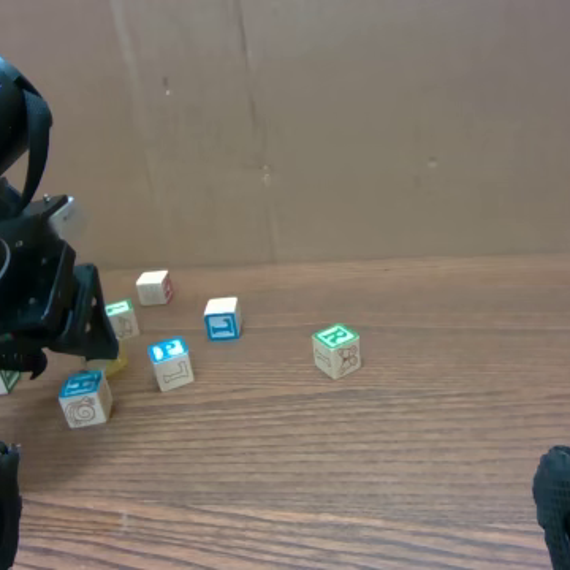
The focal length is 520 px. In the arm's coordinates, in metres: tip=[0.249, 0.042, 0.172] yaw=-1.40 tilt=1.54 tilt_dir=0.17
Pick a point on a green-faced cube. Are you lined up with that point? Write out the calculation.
Green-faced cube: at (336, 341)
Where the gripper would land if lowered vertically: below the picture
Error right in the picture ≈ 0.017 m
Error up in the picture ≈ 0.283 m
Picture right, in the arm's axes = (cos(yaw), sin(yaw)) = (cos(-1.40), sin(-1.40)) = (0.170, -0.985)
Picture up, in the arm's axes = (-sin(yaw), cos(yaw)) = (0.985, 0.170)
Move = error right × picture right + error up × picture up = 0.017 × (0.170, -0.985) + 0.283 × (0.985, 0.170) = (0.282, 0.031) m
New position = tip + move = (0.249, 0.042) + (0.282, 0.031) = (0.531, 0.073) m
Length of the move = √(0.282² + 0.031²) = 0.284 m
Lined up (within 0.02 m)? 0.284 ≥ 0.02, so no
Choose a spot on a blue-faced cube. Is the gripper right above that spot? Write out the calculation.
Blue-faced cube: at (224, 319)
Where the gripper would land if lowered vertically: below the picture
Error right in the picture ≈ -0.085 m
Error up in the picture ≈ 0.354 m
Picture right, in the arm's axes = (cos(yaw), sin(yaw)) = (cos(-1.40), sin(-1.40)) = (0.170, -0.985)
Picture up, in the arm's axes = (-sin(yaw), cos(yaw)) = (0.985, 0.170)
Move = error right × picture right + error up × picture up = -0.085 × (0.170, -0.985) + 0.354 × (0.985, 0.170) = (0.334, 0.144) m
New position = tip + move = (0.249, 0.042) + (0.334, 0.144) = (0.583, 0.186) m
Length of the move = √(0.334² + 0.144²) = 0.364 m
Lined up (within 0.02 m)? 0.364 ≥ 0.02, so no
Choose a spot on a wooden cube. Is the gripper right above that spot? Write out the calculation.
Wooden cube: at (86, 396)
Where the gripper would land if lowered vertically: below the picture
Error right in the picture ≈ -0.178 m
Error up in the picture ≈ 0.243 m
Picture right, in the arm's axes = (cos(yaw), sin(yaw)) = (cos(-1.40), sin(-1.40)) = (0.170, -0.985)
Picture up, in the arm's axes = (-sin(yaw), cos(yaw)) = (0.985, 0.170)
Move = error right × picture right + error up × picture up = -0.178 × (0.170, -0.985) + 0.243 × (0.985, 0.170) = (0.209, 0.217) m
New position = tip + move = (0.249, 0.042) + (0.209, 0.217) = (0.458, 0.259) m
Length of the move = √(0.209² + 0.217²) = 0.301 m
Lined up (within 0.02 m)? 0.301 ≥ 0.02, so no
